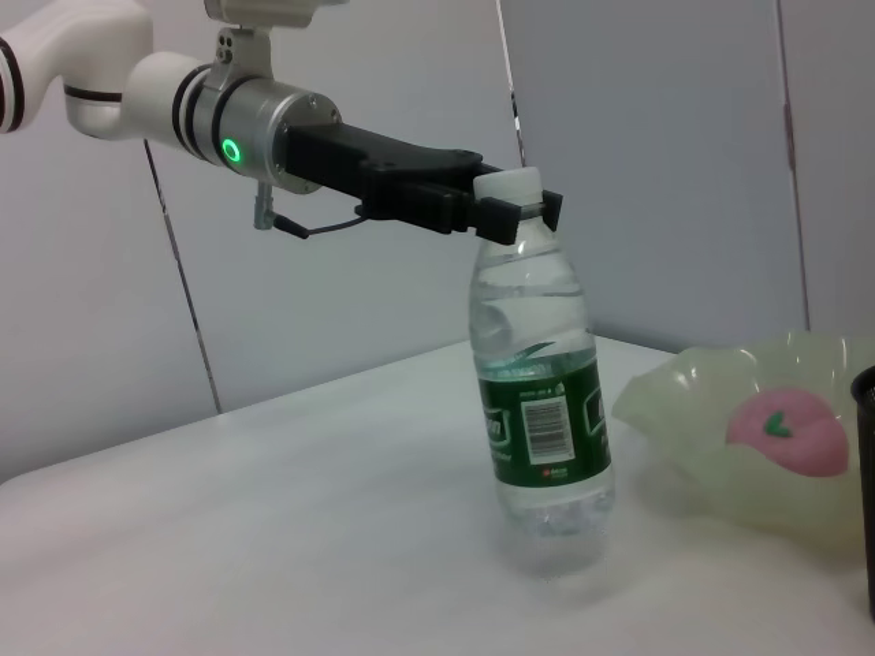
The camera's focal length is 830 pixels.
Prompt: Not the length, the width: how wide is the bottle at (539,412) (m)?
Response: Maybe 0.057 m.

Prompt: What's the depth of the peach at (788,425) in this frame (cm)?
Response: The depth is 46.4 cm.

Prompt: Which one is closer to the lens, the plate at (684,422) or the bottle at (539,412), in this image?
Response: The bottle sits closer.

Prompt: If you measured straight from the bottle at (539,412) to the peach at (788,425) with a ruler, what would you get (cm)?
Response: Somewhere around 16.1 cm.

